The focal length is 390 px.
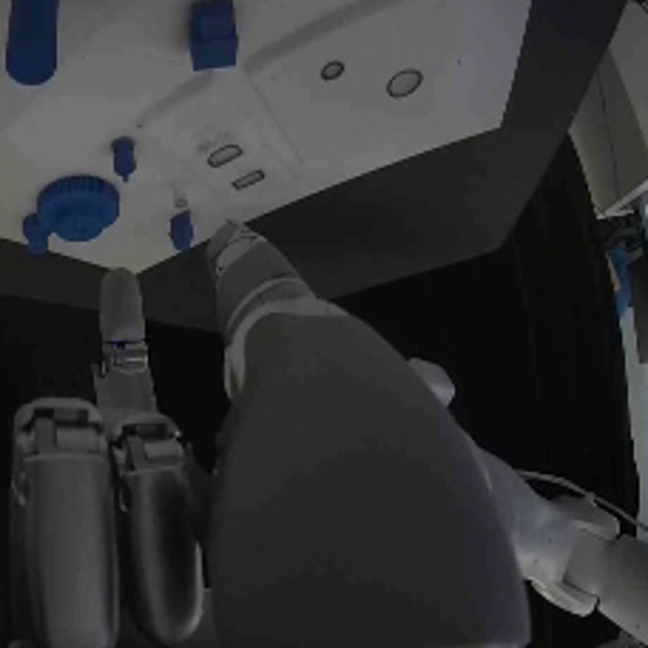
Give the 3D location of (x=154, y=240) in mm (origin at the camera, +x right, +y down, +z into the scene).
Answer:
(-160, -68, 345)

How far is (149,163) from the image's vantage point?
23.5 cm

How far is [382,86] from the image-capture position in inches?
8.97

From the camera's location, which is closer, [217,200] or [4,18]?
[4,18]

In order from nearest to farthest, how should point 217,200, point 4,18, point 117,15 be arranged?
point 4,18 → point 117,15 → point 217,200

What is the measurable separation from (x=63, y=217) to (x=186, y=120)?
108 mm

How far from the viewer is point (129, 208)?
279mm

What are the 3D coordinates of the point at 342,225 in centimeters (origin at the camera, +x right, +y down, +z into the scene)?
(2.4, -9.2, 45.7)

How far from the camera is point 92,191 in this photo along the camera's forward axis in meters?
0.221

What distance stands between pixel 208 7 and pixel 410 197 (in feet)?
1.025

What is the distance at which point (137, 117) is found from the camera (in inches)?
7.62

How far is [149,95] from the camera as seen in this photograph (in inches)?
7.19

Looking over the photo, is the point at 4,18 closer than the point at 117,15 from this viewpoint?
Yes

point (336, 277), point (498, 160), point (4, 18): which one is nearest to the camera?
point (4, 18)

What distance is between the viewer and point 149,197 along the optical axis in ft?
0.899

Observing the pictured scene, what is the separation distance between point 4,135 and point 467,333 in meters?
1.662

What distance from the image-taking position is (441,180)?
1.319 ft

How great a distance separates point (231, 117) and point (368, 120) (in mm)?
97

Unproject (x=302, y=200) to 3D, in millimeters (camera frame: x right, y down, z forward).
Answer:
(-18, -95, 368)

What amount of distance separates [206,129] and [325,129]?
0.083 metres

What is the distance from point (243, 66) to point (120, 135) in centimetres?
8.1

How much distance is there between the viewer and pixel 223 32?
15.2cm

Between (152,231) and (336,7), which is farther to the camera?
(152,231)
